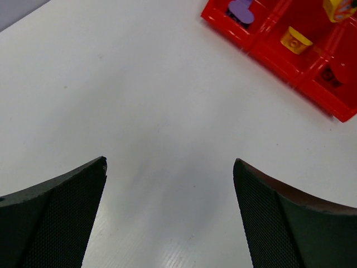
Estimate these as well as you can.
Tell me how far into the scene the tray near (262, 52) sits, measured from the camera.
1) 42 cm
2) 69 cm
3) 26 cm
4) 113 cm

1)

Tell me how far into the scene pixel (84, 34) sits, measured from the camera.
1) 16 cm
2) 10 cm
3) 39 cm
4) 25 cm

3)

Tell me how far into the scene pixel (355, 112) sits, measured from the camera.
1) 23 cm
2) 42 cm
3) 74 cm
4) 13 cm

2)

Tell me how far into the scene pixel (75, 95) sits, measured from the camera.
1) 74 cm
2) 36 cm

2)

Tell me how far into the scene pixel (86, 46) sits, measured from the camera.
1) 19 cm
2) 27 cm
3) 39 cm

3)

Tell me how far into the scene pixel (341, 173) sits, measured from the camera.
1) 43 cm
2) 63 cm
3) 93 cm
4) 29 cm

1)

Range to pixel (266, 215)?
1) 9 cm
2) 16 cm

1)

